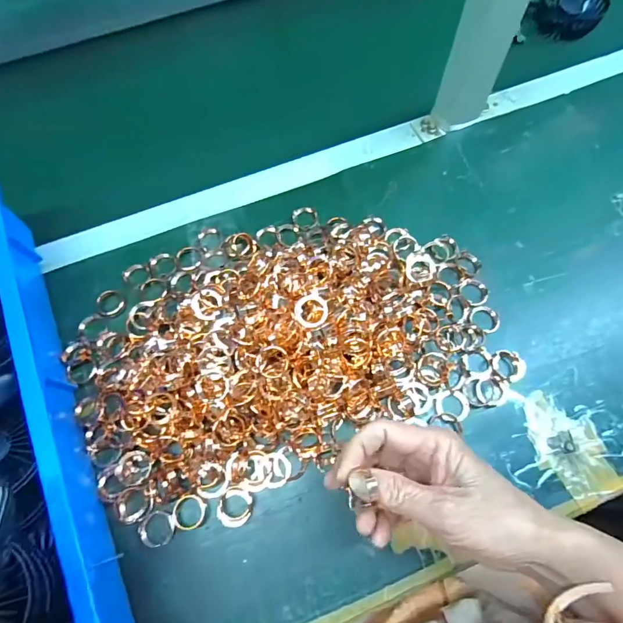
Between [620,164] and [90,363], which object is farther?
[620,164]

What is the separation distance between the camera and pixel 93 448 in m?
0.351

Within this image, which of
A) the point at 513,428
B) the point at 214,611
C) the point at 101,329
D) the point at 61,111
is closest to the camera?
the point at 214,611

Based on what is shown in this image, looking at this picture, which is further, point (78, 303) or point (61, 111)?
point (61, 111)

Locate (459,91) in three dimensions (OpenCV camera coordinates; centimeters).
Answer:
(16.3, -24.2, 44.5)

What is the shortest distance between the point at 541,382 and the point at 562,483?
0.086 m

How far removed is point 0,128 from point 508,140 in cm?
80.2

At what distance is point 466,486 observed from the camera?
0.827ft

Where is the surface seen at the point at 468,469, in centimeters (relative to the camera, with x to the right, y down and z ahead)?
(10.0, 10.0, 25.7)

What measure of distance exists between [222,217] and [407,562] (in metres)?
0.375

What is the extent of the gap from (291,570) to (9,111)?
0.842 m

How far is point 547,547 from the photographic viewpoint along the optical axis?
240mm

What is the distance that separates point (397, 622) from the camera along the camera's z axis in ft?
1.047

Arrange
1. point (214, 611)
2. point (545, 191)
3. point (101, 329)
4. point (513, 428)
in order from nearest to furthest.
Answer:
point (214, 611) < point (513, 428) < point (101, 329) < point (545, 191)

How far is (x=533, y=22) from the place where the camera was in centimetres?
59.3

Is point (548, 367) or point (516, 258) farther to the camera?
point (516, 258)

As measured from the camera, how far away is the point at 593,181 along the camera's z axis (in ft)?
1.478

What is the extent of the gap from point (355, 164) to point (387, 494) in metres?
0.360

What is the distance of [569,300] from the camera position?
0.408 m

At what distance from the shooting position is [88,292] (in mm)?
418

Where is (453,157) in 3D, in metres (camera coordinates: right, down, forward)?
(0.164, -0.178, 0.469)

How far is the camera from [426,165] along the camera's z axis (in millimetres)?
464

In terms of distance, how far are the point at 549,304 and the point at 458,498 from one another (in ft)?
0.811
